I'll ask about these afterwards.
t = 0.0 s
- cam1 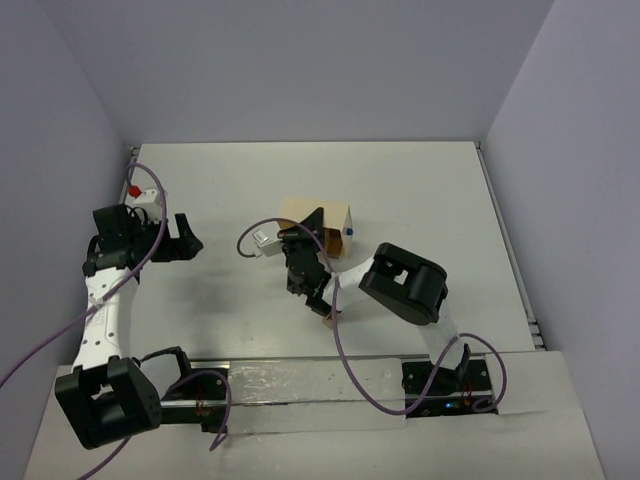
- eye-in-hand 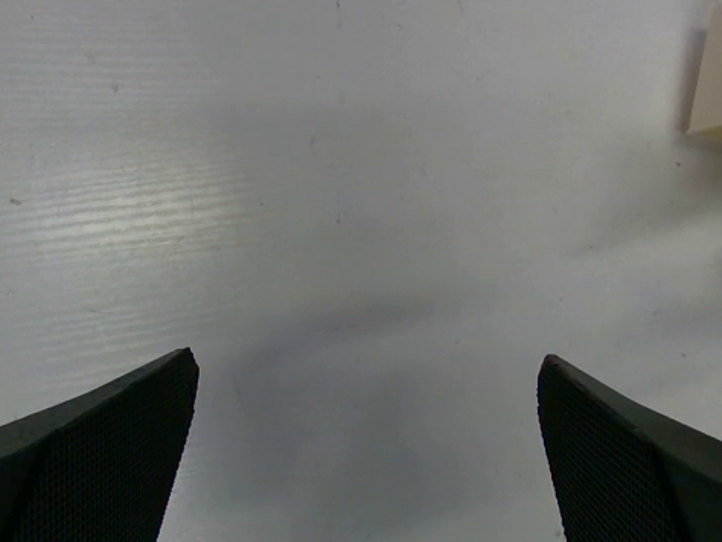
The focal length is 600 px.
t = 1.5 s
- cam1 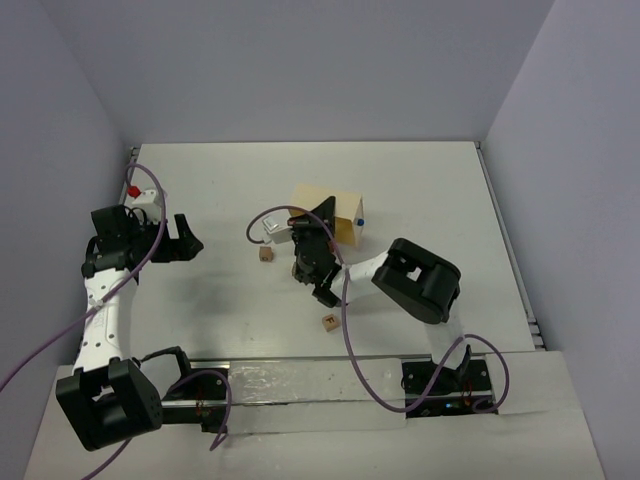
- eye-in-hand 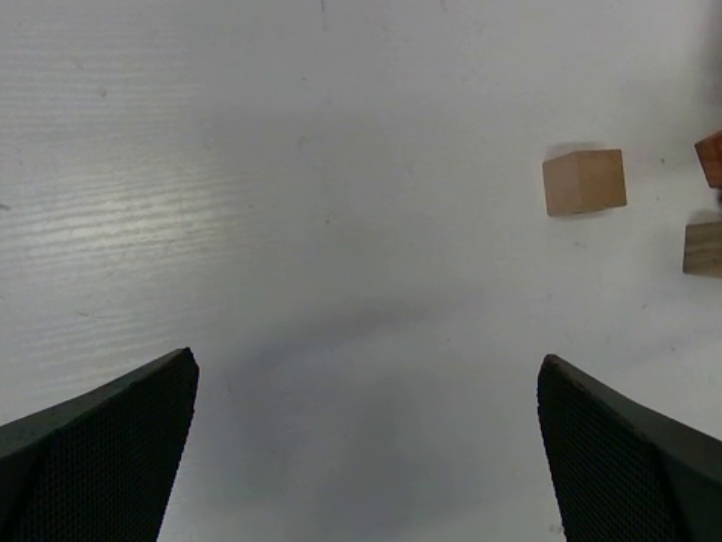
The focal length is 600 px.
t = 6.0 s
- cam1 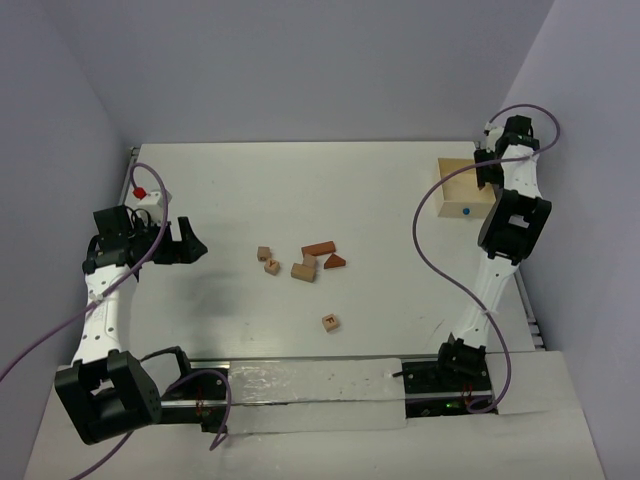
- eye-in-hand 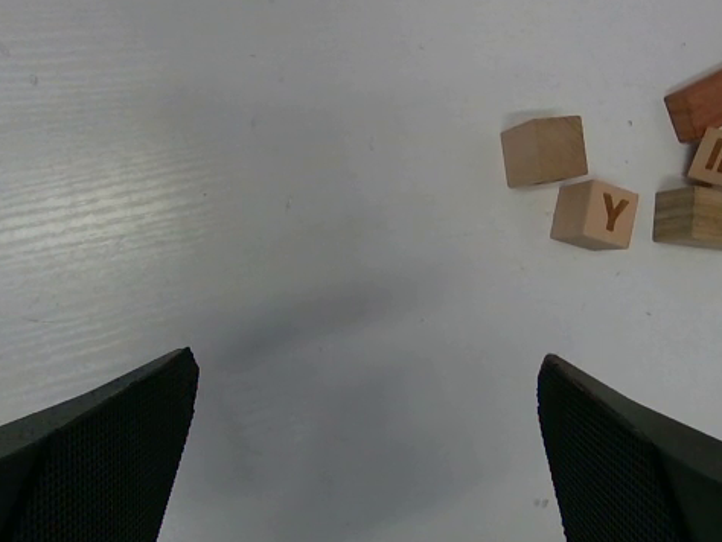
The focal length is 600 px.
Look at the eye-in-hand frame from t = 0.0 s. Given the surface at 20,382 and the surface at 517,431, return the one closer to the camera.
the surface at 20,382

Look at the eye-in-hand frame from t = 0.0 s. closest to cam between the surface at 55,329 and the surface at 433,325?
the surface at 55,329

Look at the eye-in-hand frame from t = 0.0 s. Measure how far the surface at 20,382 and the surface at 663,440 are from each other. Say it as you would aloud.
two hundred fifty-seven millimetres

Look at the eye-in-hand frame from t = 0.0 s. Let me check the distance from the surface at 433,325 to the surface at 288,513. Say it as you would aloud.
one hundred sixteen millimetres

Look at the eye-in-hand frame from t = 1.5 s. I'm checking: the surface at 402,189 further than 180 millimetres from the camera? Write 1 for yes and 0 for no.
1

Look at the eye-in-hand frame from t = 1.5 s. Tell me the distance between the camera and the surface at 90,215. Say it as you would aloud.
two hundred sixty-eight millimetres

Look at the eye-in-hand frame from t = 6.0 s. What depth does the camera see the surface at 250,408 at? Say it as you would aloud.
two hundred seventy-six millimetres

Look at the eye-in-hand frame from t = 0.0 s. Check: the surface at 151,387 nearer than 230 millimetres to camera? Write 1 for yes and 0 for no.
1

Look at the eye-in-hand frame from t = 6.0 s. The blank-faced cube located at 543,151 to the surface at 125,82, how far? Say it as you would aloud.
one hundred ninety-three millimetres

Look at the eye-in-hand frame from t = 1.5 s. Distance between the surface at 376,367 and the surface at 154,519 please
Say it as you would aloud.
one hundred eighty-two millimetres

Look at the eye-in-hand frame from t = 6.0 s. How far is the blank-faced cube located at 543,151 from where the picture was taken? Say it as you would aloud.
two hundred ninety millimetres

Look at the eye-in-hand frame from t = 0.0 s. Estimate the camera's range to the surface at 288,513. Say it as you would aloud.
two hundred eighty-four millimetres

